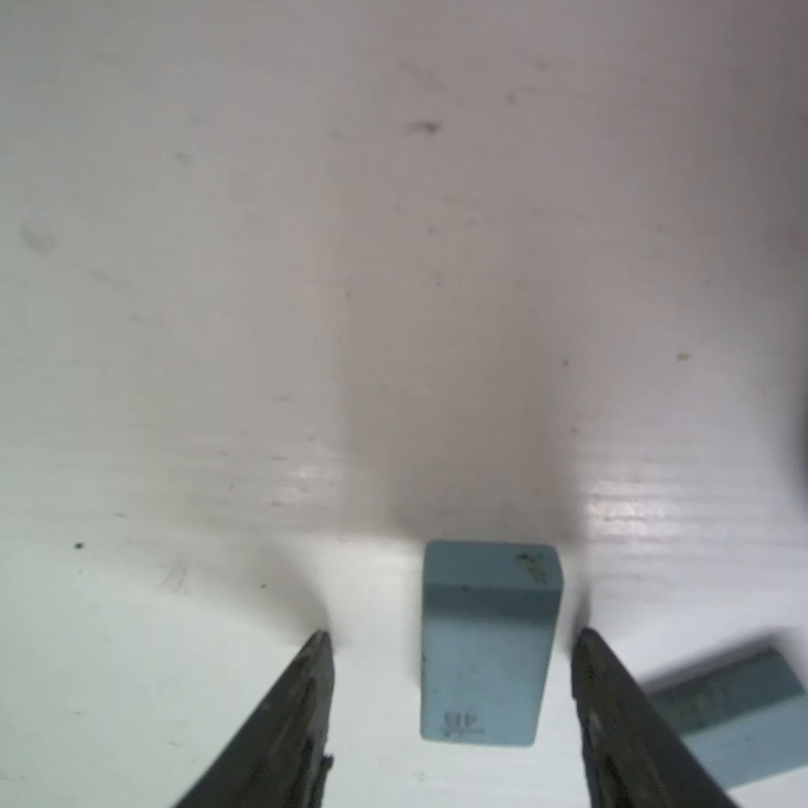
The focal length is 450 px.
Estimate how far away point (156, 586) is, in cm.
9.2
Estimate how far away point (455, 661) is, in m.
0.085
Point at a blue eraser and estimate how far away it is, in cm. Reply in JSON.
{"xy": [493, 587], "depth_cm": 7.8}
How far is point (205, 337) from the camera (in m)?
0.069
